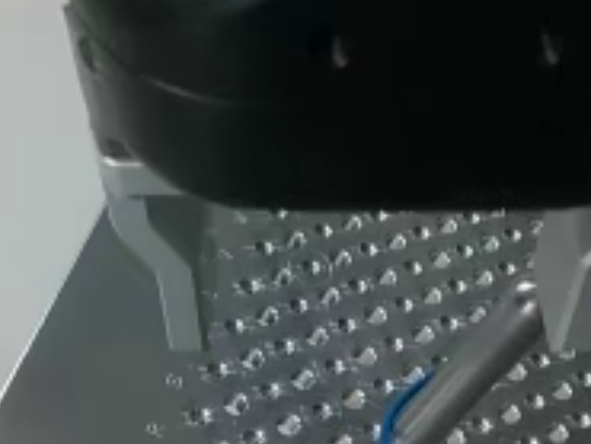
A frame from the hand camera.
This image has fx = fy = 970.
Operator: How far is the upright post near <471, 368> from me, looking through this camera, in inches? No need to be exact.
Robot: 8 in from the camera.
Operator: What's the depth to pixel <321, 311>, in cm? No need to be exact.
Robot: 37 cm or so.
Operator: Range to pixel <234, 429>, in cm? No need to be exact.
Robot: It's about 33 cm away.
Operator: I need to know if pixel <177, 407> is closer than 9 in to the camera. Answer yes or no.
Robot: No
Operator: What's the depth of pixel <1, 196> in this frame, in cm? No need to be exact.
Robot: Estimated at 36 cm.
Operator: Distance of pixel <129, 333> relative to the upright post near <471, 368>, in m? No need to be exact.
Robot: Estimated: 0.16 m.
